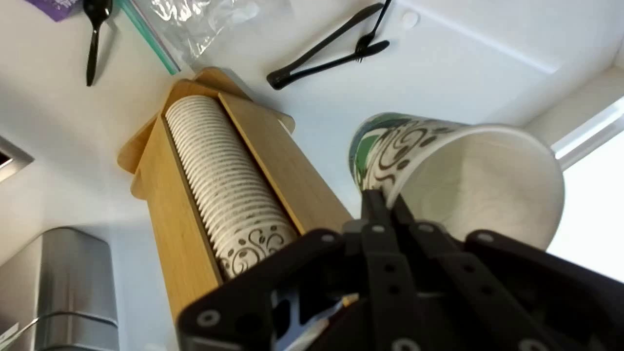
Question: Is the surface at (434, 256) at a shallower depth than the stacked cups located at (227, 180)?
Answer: Yes.

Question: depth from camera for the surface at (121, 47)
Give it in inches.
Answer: Roughly 18.5in.

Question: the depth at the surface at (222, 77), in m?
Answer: Roughly 0.557m.

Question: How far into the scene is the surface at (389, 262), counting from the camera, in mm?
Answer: Roughly 100mm.

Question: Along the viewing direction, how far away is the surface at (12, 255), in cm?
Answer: Roughly 57.8cm.

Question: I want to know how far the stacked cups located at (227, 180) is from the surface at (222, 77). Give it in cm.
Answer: Roughly 23.9cm.

